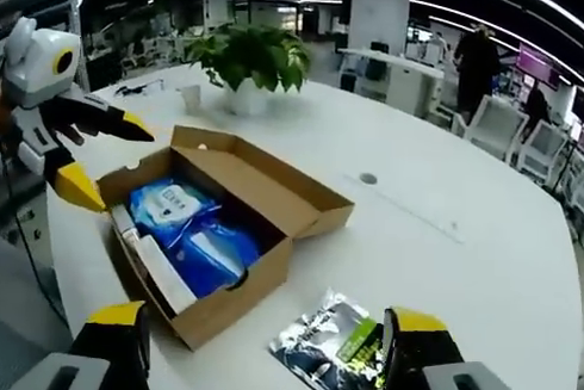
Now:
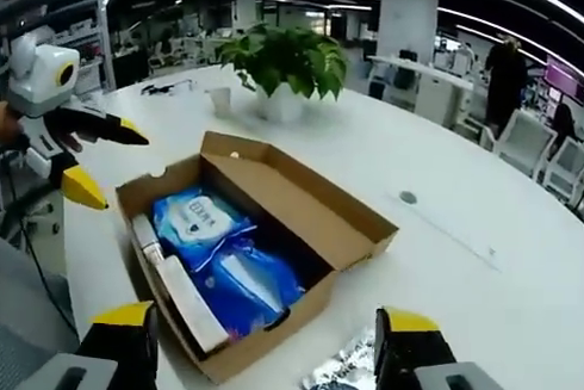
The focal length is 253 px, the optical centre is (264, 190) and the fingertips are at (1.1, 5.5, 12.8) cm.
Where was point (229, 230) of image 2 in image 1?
[197, 211]
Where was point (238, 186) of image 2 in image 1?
[206, 173]
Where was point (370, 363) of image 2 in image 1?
[332, 326]
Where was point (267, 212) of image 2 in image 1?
[231, 194]
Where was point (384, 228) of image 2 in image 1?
[338, 202]
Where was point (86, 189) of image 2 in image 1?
[78, 187]
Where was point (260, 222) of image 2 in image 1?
[224, 202]
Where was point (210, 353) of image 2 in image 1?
[180, 313]
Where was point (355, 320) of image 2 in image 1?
[315, 286]
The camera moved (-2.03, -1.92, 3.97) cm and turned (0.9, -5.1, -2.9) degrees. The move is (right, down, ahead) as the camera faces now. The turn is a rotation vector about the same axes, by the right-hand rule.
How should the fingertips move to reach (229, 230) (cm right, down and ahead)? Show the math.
In image 1: (197, 211)
Lens distortion: small
With the camera's turn undone = (197, 211) rotated by (-0.9, 5.1, 2.9) degrees = (219, 212)
Shift in y = 212 − 230 = -18 px
Pixels from centre = 212 − 190 = 22 px
Depth = (focal length × move down − pixels from centre × move ahead) ÷ shift = (253 × (-1.92) − 22 × 3.97) ÷ (-18) = (-485.76 − 87.34) ÷ (-18) = -573.1 ÷ (-18) = 31.8 cm
Right of the camera = (x − centre x) × depth ÷ focal length = (229 − 264) × 31.8 ÷ 253 = -4.4 cm
Down from the camera = (y − centre y) × depth ÷ focal length = (230 − 190) × 31.8 ÷ 253 = 5.0 cm
From the fingertips = (right, down, depth) − fingertips = (-4.4, 5.0, 31.8) − (1.1, 5.5, 12.8) = (-5.5, -0.5, 19.0) cm
Between the fingers? no
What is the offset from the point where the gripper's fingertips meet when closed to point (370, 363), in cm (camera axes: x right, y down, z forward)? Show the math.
In image 1: (332, 326)
Lens distortion: too large to triangulate
Estimated depth ≈ 21.4 cm
Right of the camera ≈ 11.7 cm
Down from the camera ≈ 19.2 cm
From the fingertips = (right, down, depth) − fingertips = (11.7, 19.2, 21.4) − (1.1, 5.5, 12.8) = (10.6, 13.7, 8.6) cm
Between the fingers? no
